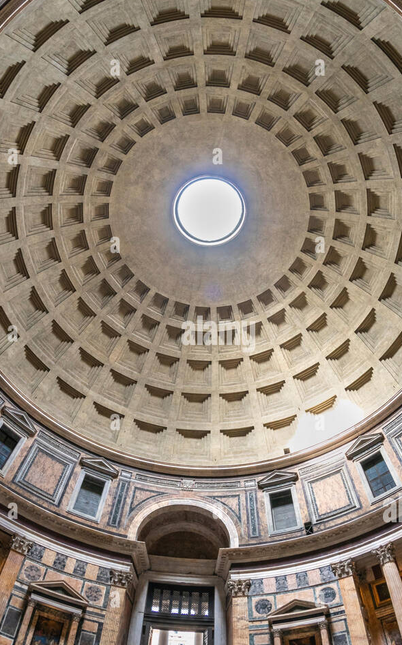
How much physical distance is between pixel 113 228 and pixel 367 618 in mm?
25082

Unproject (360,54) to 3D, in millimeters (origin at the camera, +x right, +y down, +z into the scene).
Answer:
(7472, -12511, 25849)

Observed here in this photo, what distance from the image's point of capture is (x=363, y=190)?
3038cm

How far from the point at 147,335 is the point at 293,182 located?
42.6ft

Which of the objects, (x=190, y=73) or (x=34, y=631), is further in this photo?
(x=190, y=73)

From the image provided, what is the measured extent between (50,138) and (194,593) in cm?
2508

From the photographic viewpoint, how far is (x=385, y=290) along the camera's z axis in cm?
3014

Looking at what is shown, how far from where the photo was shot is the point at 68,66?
26876 millimetres

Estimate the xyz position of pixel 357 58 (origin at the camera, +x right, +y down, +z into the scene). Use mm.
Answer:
(7478, -12457, 26189)

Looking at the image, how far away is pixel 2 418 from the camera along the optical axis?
2625 cm

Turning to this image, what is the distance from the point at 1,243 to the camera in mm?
28494

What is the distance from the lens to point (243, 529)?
26692 mm

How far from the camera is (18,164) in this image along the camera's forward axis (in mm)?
27961

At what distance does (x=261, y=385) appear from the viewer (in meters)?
33.5

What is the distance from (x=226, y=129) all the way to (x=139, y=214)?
7206 millimetres

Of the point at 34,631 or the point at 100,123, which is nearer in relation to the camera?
the point at 34,631

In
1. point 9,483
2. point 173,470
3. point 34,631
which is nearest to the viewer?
point 34,631

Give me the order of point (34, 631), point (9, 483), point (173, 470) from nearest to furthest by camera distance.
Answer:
point (34, 631)
point (9, 483)
point (173, 470)

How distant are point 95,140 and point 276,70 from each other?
10.4m

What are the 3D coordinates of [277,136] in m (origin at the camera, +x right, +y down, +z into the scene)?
(4.47, -10.78, 31.86)

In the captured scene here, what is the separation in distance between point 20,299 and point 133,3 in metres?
15.5

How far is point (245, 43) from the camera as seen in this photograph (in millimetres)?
28093
